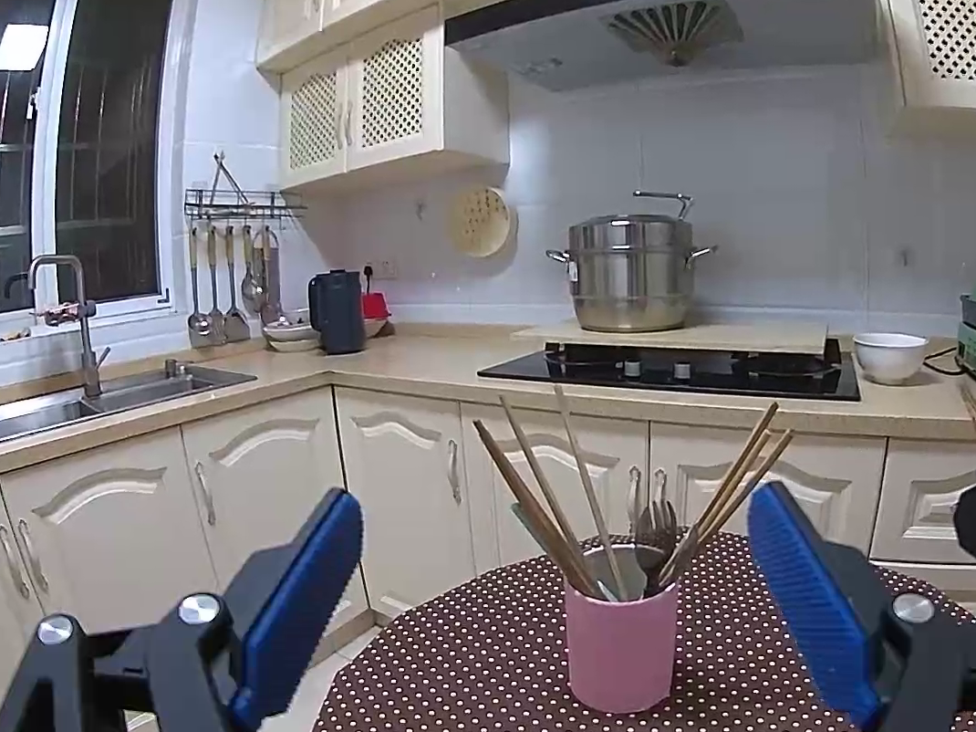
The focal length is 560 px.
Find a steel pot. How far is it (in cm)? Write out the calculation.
Position in the image: (631, 266)
Endpoints: (572, 300), (692, 242)
Size in pixels = sqrt((692 - 572)**2 + (300 - 242)**2) = 133 px
Real size ~ 28.8 cm
Depth = focal length * real size / size in pixels = 560 * 28.8 / 133 = 121.3 cm
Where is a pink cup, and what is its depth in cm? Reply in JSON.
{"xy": [621, 644], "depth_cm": 33.8}
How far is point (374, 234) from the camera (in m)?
1.945
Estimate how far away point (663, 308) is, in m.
1.170
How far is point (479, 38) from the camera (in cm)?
109.2
